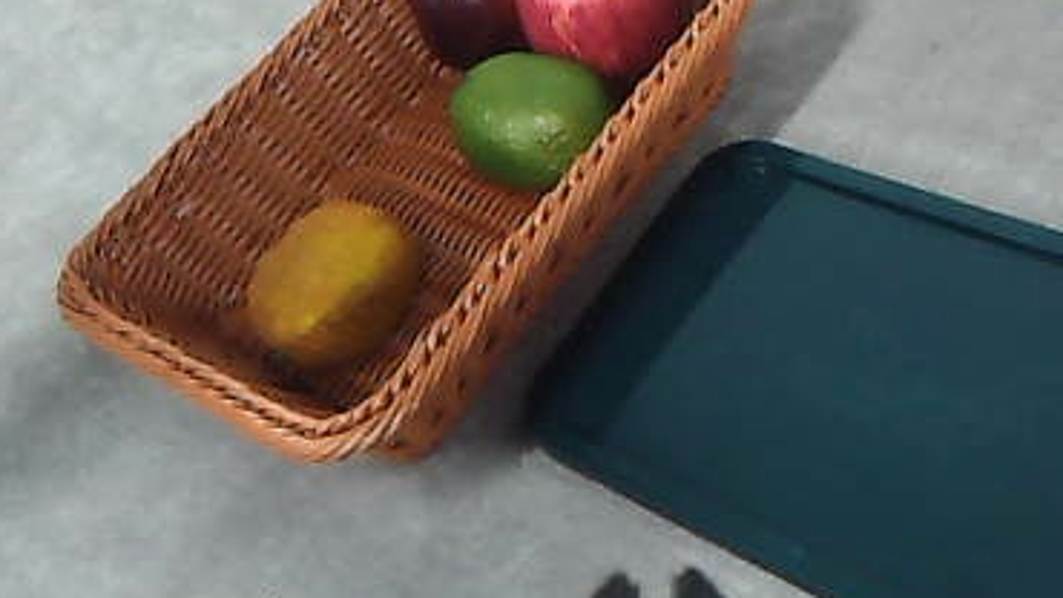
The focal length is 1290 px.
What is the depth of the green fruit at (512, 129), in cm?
52.3
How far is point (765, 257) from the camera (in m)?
0.509
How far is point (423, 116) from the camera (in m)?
0.604
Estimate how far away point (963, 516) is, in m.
0.422
